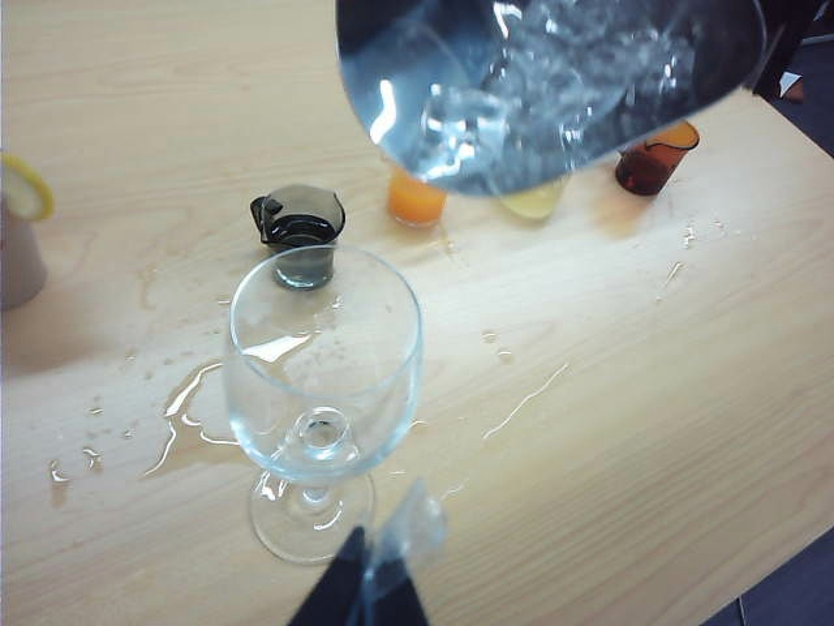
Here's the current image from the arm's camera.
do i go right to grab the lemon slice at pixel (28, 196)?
Nope
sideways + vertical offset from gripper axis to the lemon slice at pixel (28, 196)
Left by 8.7 in / down by 1.0 in
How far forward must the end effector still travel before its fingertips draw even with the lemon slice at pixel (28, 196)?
Roughly 10.3 in
